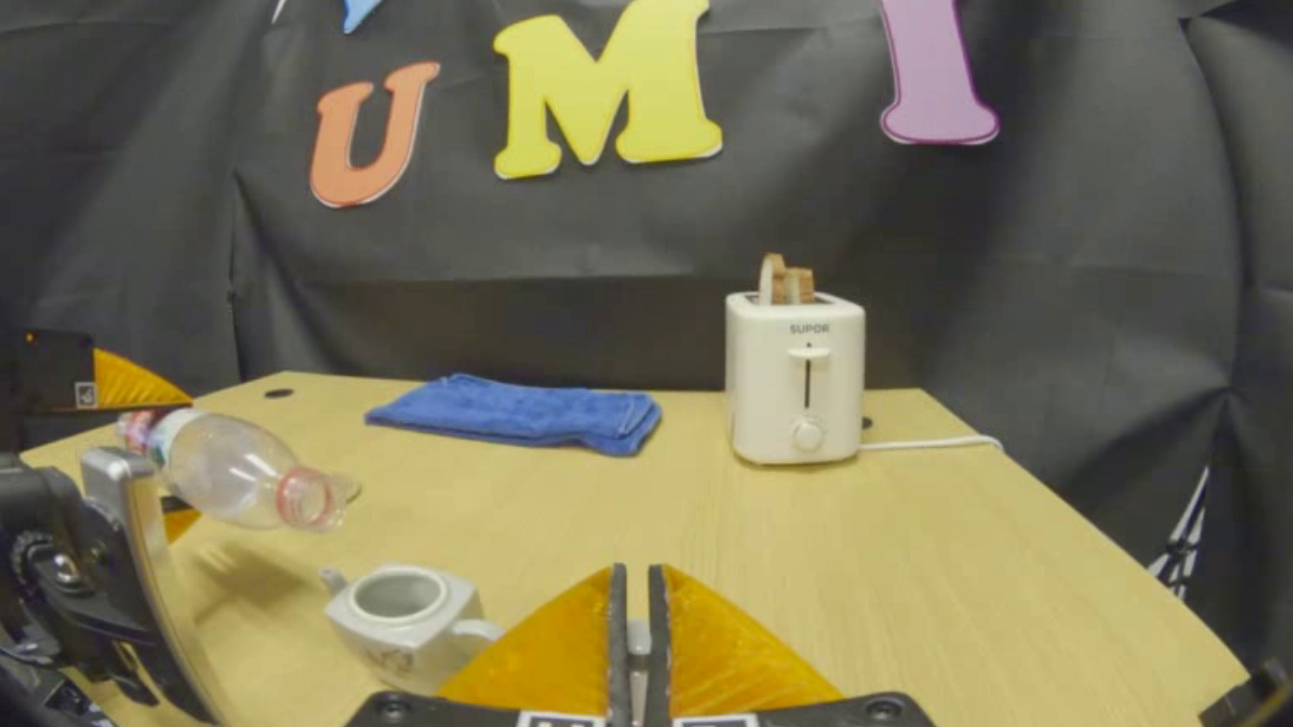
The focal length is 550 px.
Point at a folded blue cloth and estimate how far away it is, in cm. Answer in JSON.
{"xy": [516, 408], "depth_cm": 66.4}
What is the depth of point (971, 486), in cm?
41.5
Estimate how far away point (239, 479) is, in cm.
19.4
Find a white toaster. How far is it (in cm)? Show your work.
Location: (795, 375)
Edges: (726, 378), (862, 378)
Apparent span = 862 − 726 = 136 px
True span ≈ 12.8 cm
Distance = focal length × true span / apparent span = 550 × 12.8 / 136 = 51.8 cm
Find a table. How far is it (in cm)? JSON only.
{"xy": [910, 590], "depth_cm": 28.0}
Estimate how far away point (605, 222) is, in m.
0.77
